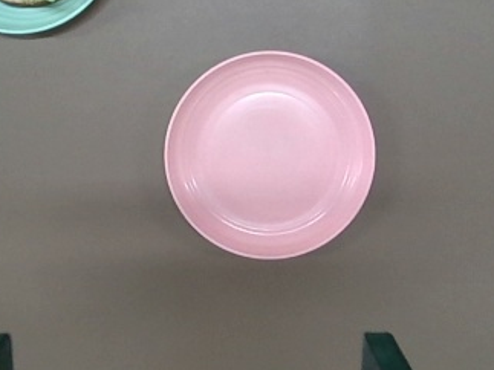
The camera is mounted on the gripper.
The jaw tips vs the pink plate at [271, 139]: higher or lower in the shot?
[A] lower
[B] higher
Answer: A
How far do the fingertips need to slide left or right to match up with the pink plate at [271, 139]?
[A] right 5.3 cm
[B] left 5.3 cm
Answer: A
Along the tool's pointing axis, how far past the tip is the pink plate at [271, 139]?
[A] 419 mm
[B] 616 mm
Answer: A
